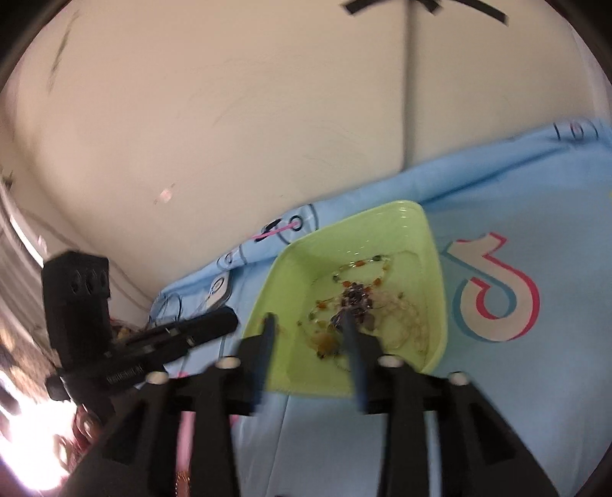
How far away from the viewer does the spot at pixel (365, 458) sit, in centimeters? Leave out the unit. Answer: 11.8
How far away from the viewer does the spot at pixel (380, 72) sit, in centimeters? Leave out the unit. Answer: 18.4
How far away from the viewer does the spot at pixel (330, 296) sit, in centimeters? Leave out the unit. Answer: 25.2
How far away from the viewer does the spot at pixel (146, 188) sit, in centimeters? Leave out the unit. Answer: 37.2
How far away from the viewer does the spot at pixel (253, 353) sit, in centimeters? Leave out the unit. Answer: 8.6
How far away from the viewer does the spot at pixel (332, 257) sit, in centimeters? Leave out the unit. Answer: 27.1
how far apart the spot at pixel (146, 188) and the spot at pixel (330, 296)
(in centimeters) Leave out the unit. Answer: 40.9
